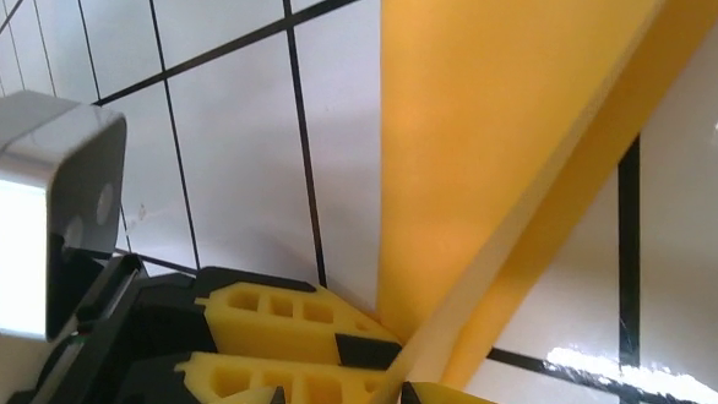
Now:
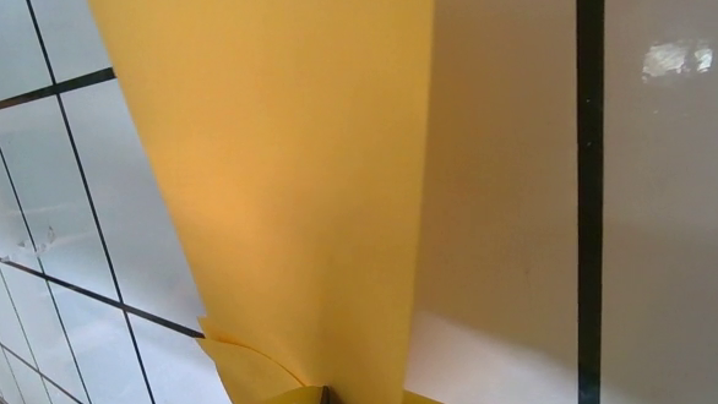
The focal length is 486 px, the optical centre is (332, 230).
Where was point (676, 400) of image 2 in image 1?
[711, 292]
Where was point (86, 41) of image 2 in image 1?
[196, 28]
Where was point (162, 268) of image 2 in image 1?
[240, 230]
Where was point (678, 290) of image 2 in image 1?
[709, 181]
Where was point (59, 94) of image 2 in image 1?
[166, 79]
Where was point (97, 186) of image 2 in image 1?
[189, 159]
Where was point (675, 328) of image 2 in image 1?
[708, 218]
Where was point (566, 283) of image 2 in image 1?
[607, 188]
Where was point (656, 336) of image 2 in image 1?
[690, 228]
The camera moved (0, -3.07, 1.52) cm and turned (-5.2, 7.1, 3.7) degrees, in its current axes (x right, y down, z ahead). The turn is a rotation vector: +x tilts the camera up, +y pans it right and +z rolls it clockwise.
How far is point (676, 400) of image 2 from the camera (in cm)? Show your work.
Match in image 1: (711, 292)
Lens distortion: small
Without the rotation = (711, 292) rotated by (5.2, -7.1, -3.7) degrees = (622, 224)
Disparity in y = 224 - 400 = -176 px
Pixels from centre = 224 - 230 = -6 px
Depth = (focal length * move down - pixels from centre * move ahead) / disparity = (486 * (-3.07) - (-6) * 1.52) / (-176) = (-1492.02 - (-9.12)) / (-176) = -1482.9 / (-176) = 8.4 cm
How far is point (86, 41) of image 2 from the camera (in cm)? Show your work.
Match in image 1: (196, 28)
Lens distortion: small
Without the rotation = (196, 28) rotated by (5.2, -7.1, -3.7) degrees = (105, -25)
Disparity in y = -25 - 41 = -66 px
Pixels from centre = -25 - 230 = -255 px
Depth = (focal length * move down - pixels from centre * move ahead) / disparity = (486 * (-3.07) - (-255) * 1.52) / (-66) = (-1492.02 - (-387.6)) / (-66) = -1104.42 / (-66) = 16.7 cm
